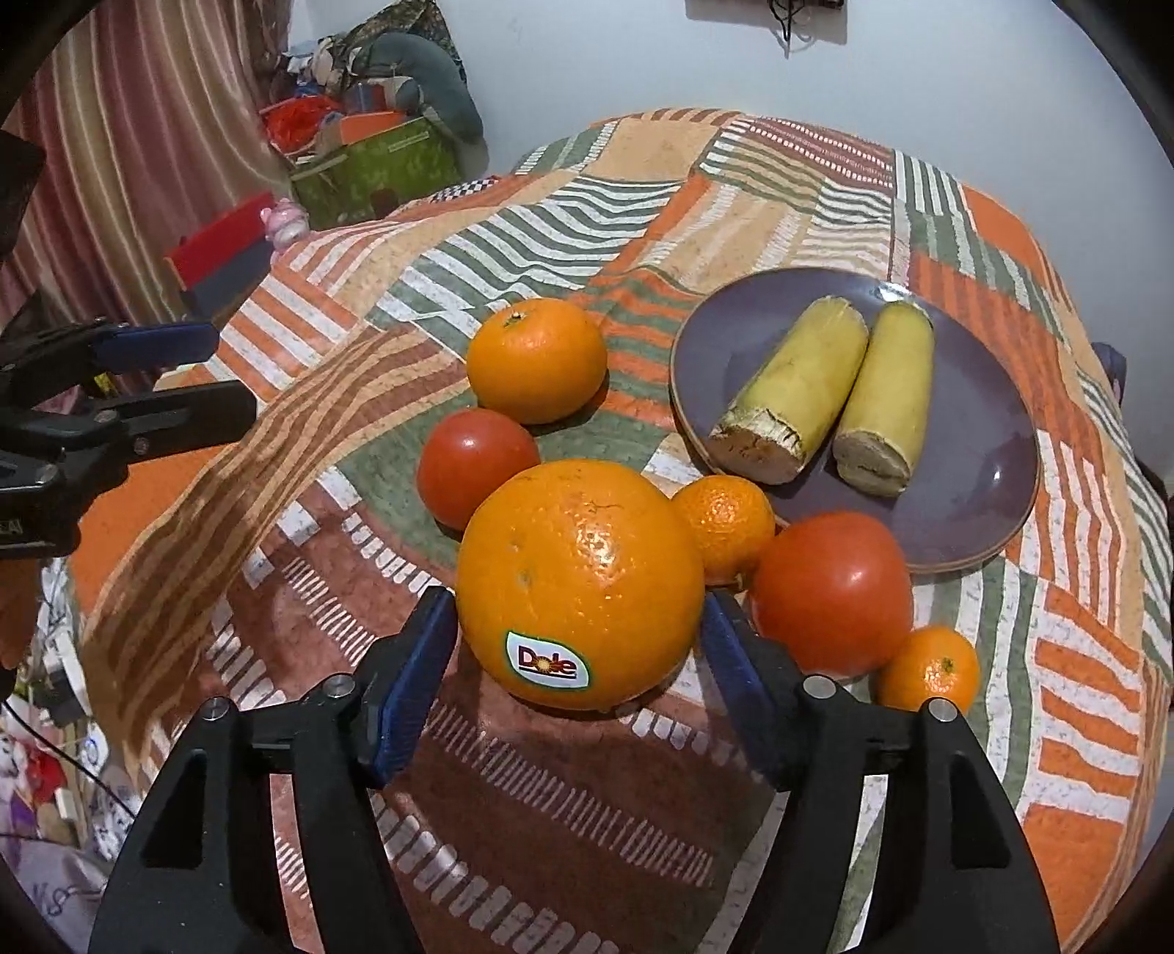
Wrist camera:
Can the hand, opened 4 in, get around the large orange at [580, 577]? yes
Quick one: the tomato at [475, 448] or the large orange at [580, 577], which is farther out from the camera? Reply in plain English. It would be the tomato.
